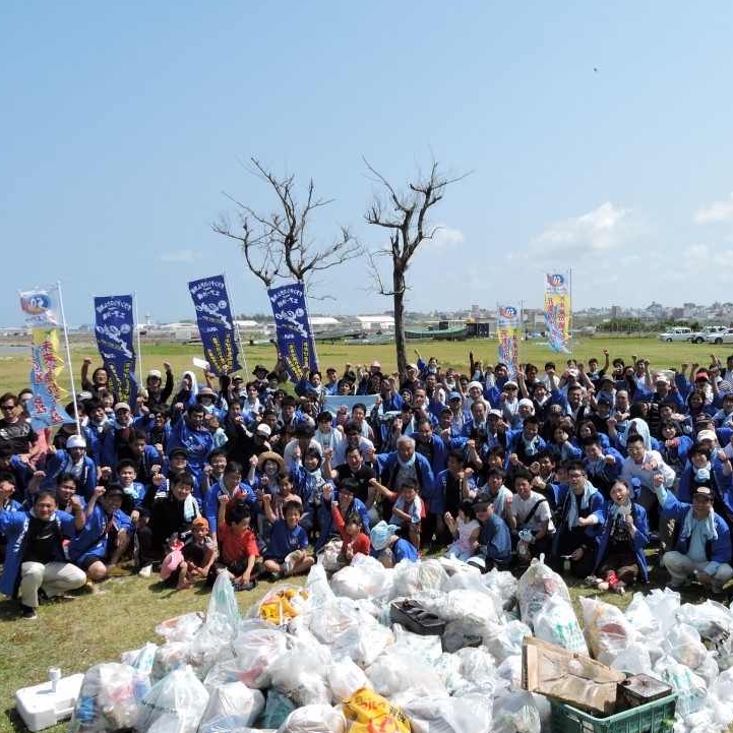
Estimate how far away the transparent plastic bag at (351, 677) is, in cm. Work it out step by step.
Edge pixels: (329, 689), (364, 672)
Physical size: about 24.8 cm
Size in pixels = sqrt((364 - 329)^2 + (689 - 672)^2) = 39 px
Focal length: about 770 px
Distance from the camera = focal length * physical size / size in pixels = 770 * 24.8 / 39 = 489.6 cm
